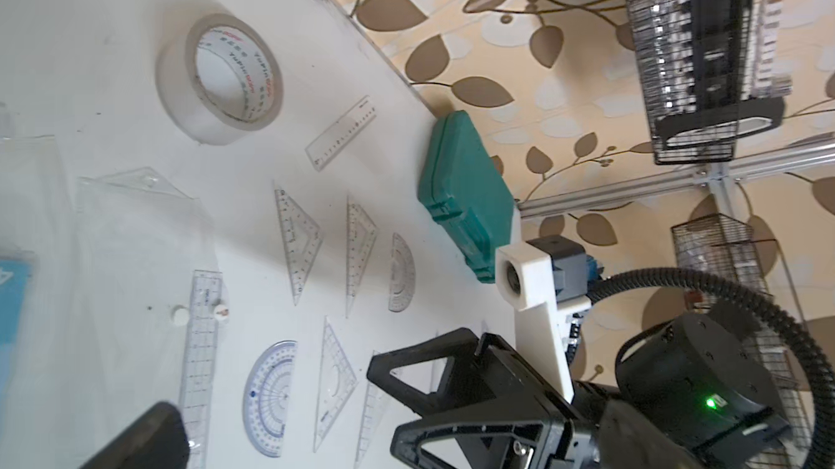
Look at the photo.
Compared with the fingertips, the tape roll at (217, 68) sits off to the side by 16.5 cm to the left.
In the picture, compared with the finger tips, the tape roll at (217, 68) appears higher.
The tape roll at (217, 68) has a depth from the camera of 39.4 cm.
